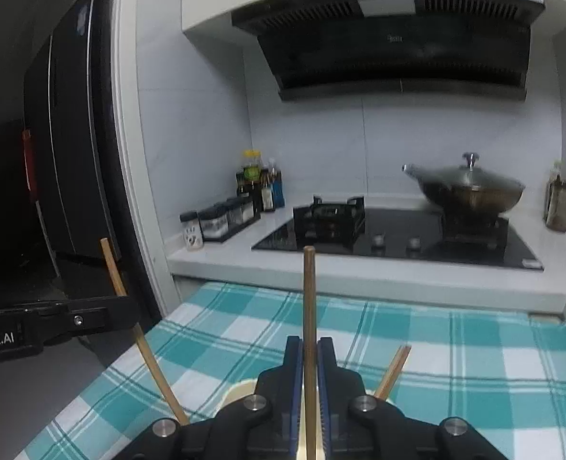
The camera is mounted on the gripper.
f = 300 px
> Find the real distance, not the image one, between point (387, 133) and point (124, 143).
873 millimetres
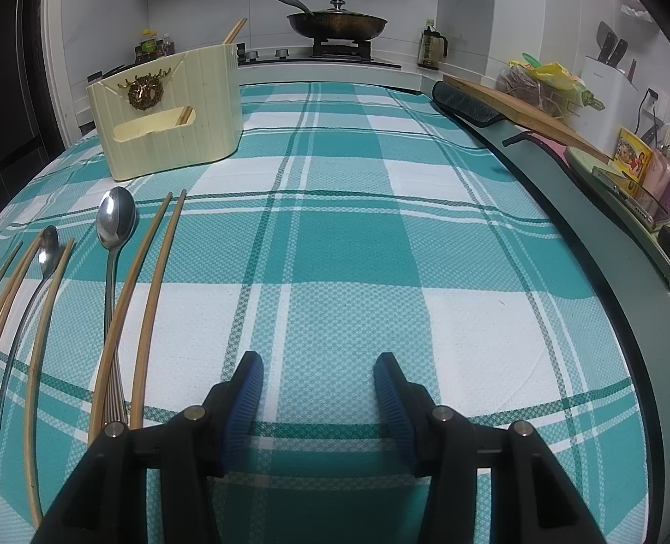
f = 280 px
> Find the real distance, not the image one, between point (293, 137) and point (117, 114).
205 millimetres
